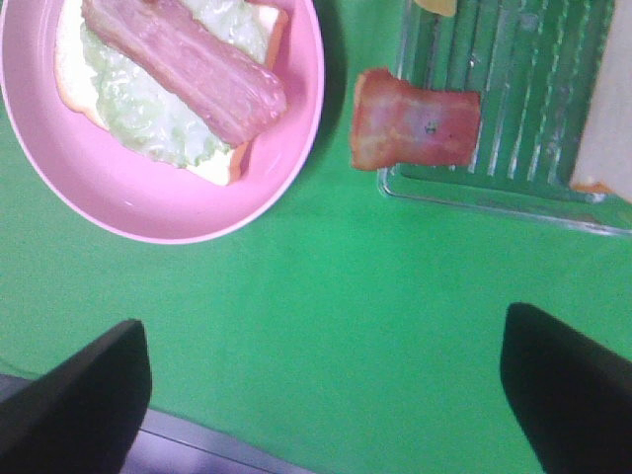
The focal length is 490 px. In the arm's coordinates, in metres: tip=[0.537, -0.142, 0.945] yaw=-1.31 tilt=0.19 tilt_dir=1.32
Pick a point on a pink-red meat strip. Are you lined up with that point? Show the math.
Pink-red meat strip: at (238, 96)
Spot straight below the gripper: (369, 194)
Offset right in the picture ≈ -0.076 m
Offset up in the picture ≈ 0.060 m
Picture right, in the arm's axes = (cos(yaw), sin(yaw)) = (cos(-1.31), sin(-1.31)) = (0.258, -0.966)
Picture up, in the arm's axes = (-sin(yaw), cos(yaw)) = (0.966, 0.258)
Move = offset right × picture right + offset up × picture up = -0.076 × (0.258, -0.966) + 0.060 × (0.966, 0.258) = (0.038, 0.089) m
Goal = tip + move = (0.537, -0.142) + (0.038, 0.089) = (0.575, -0.053) m
Length of the move = √(0.038² + 0.089²) = 0.097 m
Lined up (within 0.02 m)? 0.097 ≥ 0.02, so no
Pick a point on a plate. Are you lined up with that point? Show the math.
Plate: at (139, 197)
Spot straight below the gripper: (369, 194)
Offset right in the picture ≈ -0.152 m
Offset up in the picture ≈ -0.009 m
Picture right, in the arm's axes = (cos(yaw), sin(yaw)) = (cos(-1.31), sin(-1.31)) = (0.258, -0.966)
Picture up, in the arm's axes = (-sin(yaw), cos(yaw)) = (0.966, 0.258)
Move = offset right × picture right + offset up × picture up = -0.152 × (0.258, -0.966) + (-0.009) × (0.966, 0.258) = (-0.048, 0.145) m
Goal = tip + move = (0.537, -0.142) + (-0.048, 0.145) = (0.489, 0.003) m
Length of the move = √((-0.048)² + 0.145²) = 0.153 m
Lined up (within 0.02 m)? 0.153 ≥ 0.02, so no
